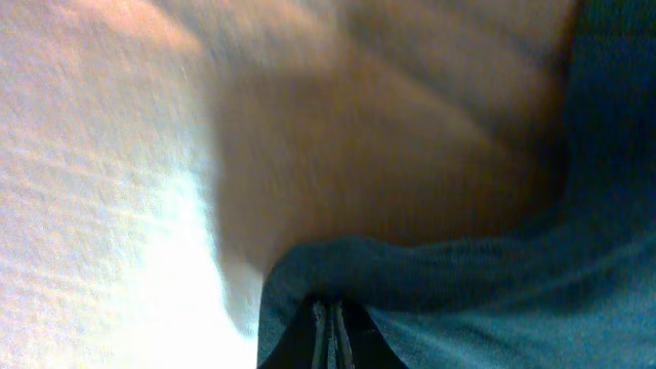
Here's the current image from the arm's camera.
Estimate the distance from the camera to point 455,306. Answer in centimetres. Roughly is fine.
approx. 9cm
Please report the distance between the lens and point 321,247. Answer in centimetres. Roughly is fine.
approx. 9cm
Work out how far point 161,234 is from the camera's viewpoint. Answer in centimetres. Roughly is fine.
approx. 9cm
Please determine how far apart point 355,142 and point 455,306 are. Answer in centimetres. Roughly is fine.
approx. 6cm
